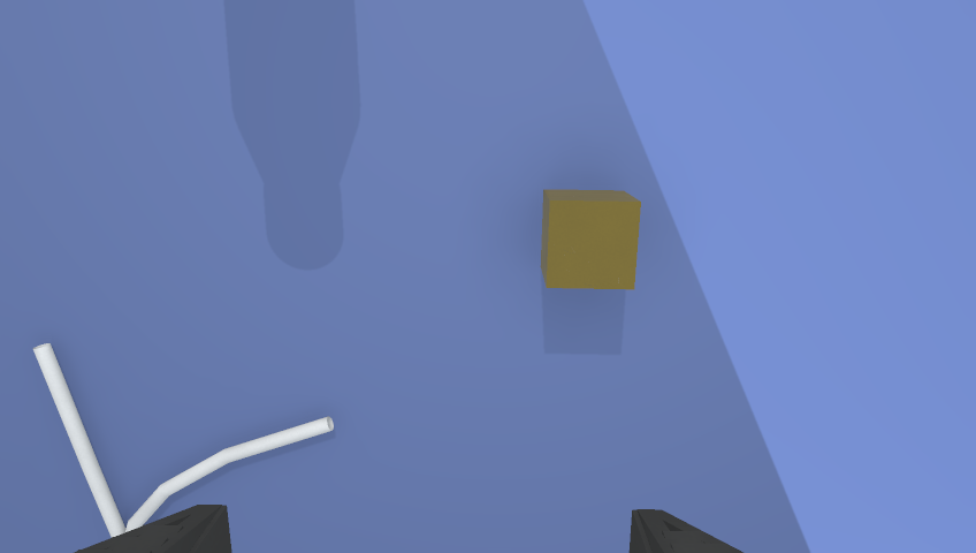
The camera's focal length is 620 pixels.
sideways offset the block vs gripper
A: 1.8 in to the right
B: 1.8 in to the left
A
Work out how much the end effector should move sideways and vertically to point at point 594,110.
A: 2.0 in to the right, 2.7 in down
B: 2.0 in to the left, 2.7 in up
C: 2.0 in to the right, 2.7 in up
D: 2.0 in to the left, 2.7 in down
C
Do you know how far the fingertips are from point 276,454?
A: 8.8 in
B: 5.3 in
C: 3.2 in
A
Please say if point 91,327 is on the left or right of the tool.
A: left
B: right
A
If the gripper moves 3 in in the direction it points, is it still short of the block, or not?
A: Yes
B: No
A
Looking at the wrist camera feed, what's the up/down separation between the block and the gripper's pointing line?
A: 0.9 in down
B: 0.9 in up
B
